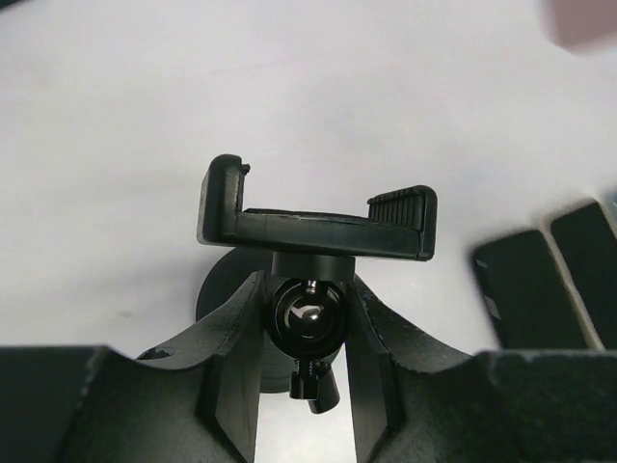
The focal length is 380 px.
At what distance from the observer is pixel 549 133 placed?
0.37 metres

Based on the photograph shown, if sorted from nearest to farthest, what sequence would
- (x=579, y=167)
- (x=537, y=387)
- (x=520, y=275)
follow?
(x=537, y=387), (x=520, y=275), (x=579, y=167)

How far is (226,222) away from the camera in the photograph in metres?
0.12

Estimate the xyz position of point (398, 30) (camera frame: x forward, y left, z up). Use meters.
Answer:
(0.361, -0.085, 0.199)

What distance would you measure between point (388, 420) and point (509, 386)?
0.04 m

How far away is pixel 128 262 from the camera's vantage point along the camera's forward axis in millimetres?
276

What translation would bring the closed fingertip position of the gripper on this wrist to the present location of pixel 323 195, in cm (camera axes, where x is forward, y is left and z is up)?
(16.6, -1.2, 5.2)

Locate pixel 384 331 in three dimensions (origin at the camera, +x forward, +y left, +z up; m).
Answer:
(0.088, -0.017, -0.022)

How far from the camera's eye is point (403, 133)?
0.34 metres

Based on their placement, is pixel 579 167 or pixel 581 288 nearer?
pixel 581 288

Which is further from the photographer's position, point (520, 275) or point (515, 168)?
point (515, 168)

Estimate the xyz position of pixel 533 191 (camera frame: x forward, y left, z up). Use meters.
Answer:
(0.355, -0.211, 0.044)

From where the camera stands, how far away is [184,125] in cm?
30.4

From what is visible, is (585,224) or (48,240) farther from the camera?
(585,224)

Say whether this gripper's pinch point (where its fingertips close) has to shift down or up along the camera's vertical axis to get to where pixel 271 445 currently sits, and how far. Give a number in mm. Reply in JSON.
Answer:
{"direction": "down", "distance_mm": 133}

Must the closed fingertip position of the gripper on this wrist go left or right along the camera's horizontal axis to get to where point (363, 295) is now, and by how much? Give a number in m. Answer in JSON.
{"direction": "right", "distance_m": 0.018}

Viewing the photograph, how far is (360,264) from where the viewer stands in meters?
0.31

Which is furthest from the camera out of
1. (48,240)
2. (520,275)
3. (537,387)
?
(520,275)

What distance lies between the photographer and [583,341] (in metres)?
0.33

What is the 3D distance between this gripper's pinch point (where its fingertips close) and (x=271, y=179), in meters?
0.17

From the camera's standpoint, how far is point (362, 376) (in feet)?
0.32

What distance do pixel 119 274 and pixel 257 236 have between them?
0.661 ft

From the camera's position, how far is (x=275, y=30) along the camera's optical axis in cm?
33.6

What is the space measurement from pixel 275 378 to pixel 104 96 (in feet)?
0.83

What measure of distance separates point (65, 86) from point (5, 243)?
0.13 metres

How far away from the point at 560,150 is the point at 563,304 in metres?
0.15

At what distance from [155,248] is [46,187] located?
0.297 ft
